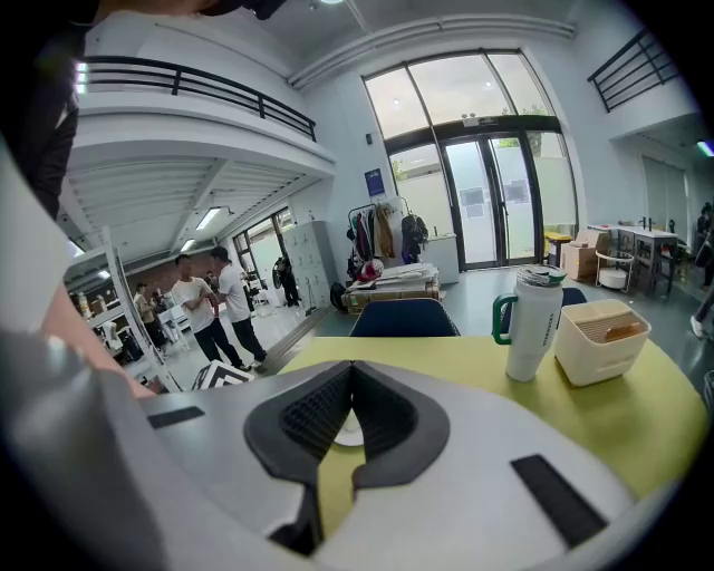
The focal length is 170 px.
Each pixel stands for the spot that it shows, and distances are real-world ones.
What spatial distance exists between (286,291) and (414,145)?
4.427 m

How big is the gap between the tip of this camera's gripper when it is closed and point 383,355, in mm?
430

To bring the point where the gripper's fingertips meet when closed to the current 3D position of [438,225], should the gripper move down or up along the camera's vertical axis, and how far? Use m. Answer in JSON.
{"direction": "up", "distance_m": 1.102}

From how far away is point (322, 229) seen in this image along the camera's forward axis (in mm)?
3453

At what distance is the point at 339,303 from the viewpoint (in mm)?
2570

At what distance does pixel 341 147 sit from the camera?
2817 mm

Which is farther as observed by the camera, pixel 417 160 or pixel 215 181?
pixel 417 160

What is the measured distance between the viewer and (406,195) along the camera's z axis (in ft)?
9.597

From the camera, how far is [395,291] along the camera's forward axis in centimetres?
204.6

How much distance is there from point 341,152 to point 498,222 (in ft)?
10.602

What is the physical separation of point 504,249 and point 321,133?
14.098 ft

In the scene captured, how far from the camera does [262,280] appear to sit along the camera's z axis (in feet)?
17.373

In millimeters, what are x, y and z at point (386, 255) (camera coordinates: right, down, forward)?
(522, -436, 2743)

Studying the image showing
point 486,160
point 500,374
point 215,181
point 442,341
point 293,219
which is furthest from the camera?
point 293,219

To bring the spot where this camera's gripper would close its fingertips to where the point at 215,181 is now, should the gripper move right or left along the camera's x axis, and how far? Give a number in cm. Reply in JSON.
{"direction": "left", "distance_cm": 198.5}

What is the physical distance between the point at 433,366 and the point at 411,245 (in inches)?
95.93

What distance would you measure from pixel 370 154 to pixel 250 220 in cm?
390.5

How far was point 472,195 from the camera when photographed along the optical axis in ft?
8.120

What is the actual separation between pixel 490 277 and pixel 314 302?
11.661 ft

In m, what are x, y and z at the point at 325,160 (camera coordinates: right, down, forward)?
(-0.566, -2.328, 2.780)

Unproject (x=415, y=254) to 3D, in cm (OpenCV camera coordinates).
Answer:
(97.6, -44.3, 261.4)

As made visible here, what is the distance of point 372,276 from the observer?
91.17 inches

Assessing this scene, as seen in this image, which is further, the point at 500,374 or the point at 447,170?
the point at 447,170

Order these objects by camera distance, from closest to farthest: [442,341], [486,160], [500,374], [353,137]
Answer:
[500,374] → [442,341] → [486,160] → [353,137]

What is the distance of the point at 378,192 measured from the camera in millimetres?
2852

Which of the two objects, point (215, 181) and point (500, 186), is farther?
point (500, 186)

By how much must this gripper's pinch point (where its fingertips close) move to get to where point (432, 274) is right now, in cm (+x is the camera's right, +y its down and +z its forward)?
(95.7, -14.4, 186.1)
